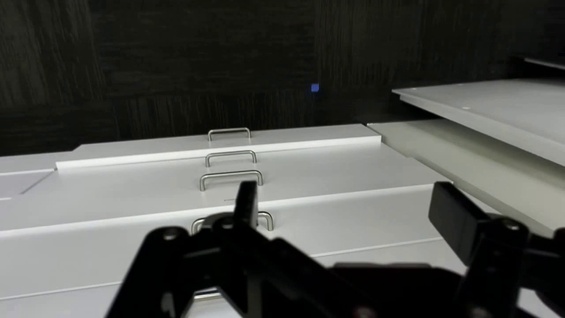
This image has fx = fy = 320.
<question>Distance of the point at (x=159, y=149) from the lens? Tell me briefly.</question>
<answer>Approximately 791 mm.</answer>
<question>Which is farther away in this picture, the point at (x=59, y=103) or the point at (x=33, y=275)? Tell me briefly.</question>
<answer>The point at (x=59, y=103), it's more distant.</answer>
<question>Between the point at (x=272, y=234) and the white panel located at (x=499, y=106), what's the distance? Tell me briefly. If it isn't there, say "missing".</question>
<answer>About 687 mm apart.</answer>
